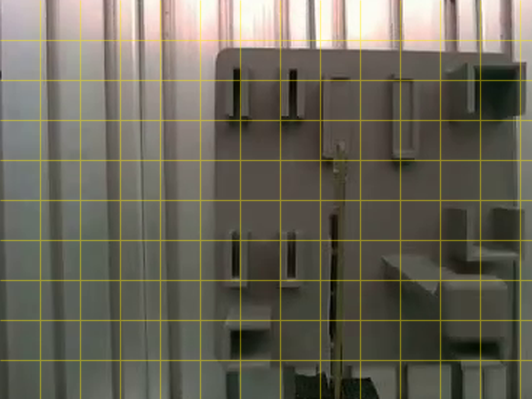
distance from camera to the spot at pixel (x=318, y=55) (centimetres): 39
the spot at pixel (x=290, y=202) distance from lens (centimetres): 39
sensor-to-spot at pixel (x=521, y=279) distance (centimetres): 40
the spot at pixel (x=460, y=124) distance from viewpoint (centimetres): 39
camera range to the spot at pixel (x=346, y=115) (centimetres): 39
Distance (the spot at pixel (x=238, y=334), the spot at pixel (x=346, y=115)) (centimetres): 16
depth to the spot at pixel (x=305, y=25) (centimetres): 40
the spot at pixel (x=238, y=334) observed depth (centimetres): 39
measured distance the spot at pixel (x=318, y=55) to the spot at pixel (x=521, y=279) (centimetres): 21
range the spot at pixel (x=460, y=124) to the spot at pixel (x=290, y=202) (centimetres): 13
